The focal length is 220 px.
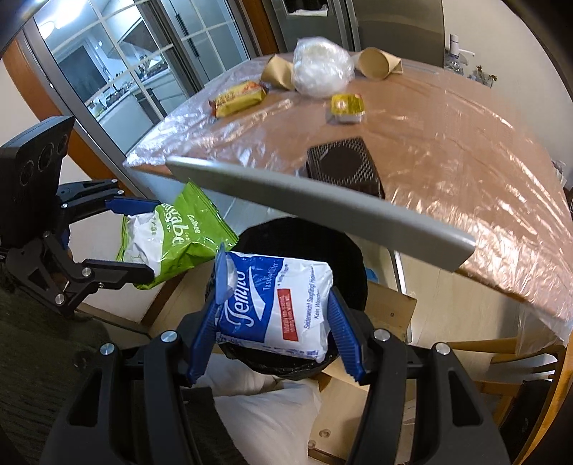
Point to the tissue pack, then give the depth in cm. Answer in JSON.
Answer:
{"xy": [275, 304], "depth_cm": 9.9}

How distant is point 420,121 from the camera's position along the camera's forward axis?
0.175 m

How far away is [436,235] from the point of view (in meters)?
0.103

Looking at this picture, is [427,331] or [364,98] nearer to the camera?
[364,98]

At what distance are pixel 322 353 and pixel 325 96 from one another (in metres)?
0.264

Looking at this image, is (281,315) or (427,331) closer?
(281,315)

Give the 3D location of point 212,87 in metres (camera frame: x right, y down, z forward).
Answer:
(-0.142, -0.343, 0.387)

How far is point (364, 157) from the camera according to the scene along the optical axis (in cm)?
13.8

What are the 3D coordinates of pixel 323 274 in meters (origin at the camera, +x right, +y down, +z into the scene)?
(0.024, 0.017, 0.109)

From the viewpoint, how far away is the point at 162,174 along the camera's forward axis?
0.259 m

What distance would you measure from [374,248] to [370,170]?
930 millimetres

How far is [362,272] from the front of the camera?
0.277 m

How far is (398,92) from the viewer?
212mm

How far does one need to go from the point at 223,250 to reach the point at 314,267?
0.051m

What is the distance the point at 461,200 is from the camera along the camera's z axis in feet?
0.406

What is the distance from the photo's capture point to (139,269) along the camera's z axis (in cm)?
12.7

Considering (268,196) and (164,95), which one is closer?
(268,196)

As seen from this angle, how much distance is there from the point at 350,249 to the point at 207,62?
3.936 feet

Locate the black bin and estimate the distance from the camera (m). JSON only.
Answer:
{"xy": [343, 250], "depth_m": 0.308}
